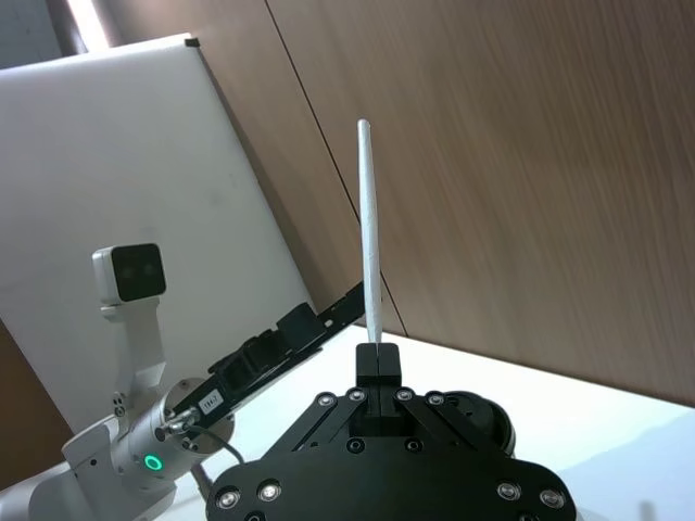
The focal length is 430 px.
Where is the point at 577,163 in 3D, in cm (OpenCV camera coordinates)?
(15.8, -6.7, 29.3)

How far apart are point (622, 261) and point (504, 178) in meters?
0.106

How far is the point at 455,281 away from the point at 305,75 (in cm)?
29.2

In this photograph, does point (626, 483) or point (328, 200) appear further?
point (328, 200)

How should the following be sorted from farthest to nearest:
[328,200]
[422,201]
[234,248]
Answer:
[234,248]
[328,200]
[422,201]

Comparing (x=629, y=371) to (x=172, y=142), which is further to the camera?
(x=172, y=142)

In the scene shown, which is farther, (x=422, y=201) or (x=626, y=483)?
(x=422, y=201)

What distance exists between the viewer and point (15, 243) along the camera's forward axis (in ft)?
2.062

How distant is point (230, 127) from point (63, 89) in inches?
9.96

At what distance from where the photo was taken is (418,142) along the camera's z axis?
403 millimetres

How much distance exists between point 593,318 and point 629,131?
0.518ft

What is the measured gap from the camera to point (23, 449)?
27.45 inches

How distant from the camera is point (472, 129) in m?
0.349

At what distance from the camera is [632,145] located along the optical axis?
26.1 centimetres

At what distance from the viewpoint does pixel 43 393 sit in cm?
70.5

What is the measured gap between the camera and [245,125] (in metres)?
0.691

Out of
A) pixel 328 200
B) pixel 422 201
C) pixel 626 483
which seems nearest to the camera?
pixel 626 483

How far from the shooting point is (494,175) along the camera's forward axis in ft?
1.157

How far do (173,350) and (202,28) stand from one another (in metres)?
0.524

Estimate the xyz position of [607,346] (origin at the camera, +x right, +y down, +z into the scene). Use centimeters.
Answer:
(21.6, 7.2, 35.3)

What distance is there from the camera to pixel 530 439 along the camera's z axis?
1.178 ft

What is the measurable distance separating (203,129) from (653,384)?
715 millimetres

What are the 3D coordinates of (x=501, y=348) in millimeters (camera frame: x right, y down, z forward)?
(165, 95, 459)
